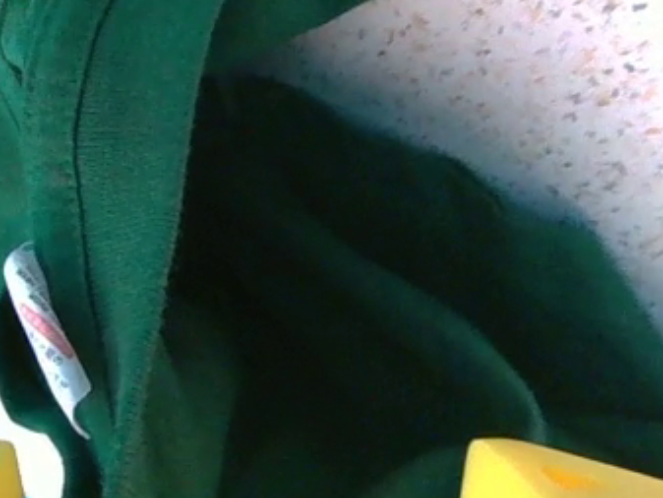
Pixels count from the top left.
Q1. What is the distance between the camera and the green t-shirt at pixel (384, 300)?
A1. about 21.9 centimetres

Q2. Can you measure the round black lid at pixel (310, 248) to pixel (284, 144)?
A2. I can't tell, because I don't see any round black lid.

